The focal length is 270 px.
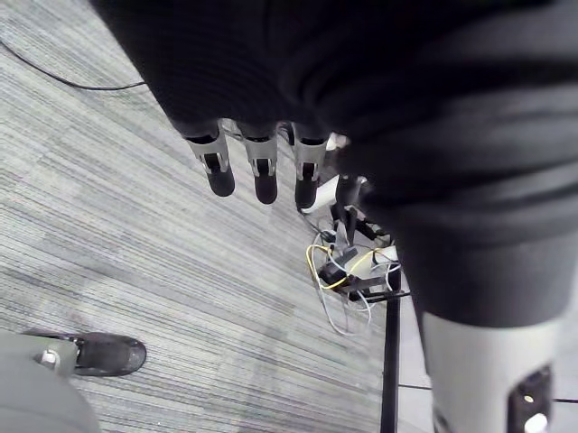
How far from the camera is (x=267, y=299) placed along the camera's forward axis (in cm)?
71.6

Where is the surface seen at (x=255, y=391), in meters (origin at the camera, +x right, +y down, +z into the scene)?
(-0.091, 0.374, 0.617)

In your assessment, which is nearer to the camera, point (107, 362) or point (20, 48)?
point (107, 362)

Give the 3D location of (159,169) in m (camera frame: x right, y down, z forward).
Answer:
(-0.327, -0.139, 0.655)

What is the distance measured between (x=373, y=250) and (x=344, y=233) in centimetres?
17.2

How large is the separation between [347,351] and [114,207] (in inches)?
28.41

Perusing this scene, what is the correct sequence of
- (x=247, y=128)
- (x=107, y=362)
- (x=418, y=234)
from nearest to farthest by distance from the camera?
(x=418, y=234)
(x=247, y=128)
(x=107, y=362)

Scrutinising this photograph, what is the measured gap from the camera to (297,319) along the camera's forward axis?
0.752 m

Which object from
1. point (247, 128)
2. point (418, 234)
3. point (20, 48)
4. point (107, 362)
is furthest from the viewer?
point (20, 48)

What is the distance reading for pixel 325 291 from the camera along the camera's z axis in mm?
845

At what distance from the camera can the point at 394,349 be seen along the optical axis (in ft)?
2.925

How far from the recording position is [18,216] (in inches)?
18.52

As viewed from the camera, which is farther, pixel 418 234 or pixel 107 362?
pixel 107 362

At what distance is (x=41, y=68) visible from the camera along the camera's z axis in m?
0.564

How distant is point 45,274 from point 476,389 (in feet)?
2.047

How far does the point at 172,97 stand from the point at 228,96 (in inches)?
0.69

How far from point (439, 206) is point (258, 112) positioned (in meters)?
0.061

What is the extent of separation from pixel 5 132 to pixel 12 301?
0.314 meters

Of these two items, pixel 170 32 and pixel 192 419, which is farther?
pixel 192 419

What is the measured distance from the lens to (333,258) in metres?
0.871

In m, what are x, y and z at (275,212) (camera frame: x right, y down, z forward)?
(-0.063, -0.044, 0.829)

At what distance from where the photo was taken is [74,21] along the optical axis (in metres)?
0.636

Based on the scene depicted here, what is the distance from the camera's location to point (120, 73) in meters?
0.671
